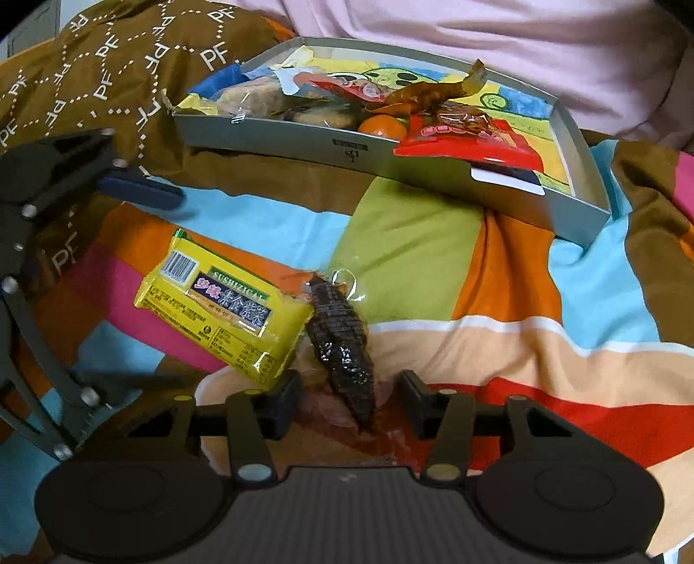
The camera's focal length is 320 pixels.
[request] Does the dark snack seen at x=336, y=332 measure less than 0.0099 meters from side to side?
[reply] no
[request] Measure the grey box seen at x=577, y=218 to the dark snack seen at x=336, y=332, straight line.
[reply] 0.168 meters
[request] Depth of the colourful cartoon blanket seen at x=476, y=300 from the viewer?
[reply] 0.165 meters
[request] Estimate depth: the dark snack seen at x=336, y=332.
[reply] 0.159 meters
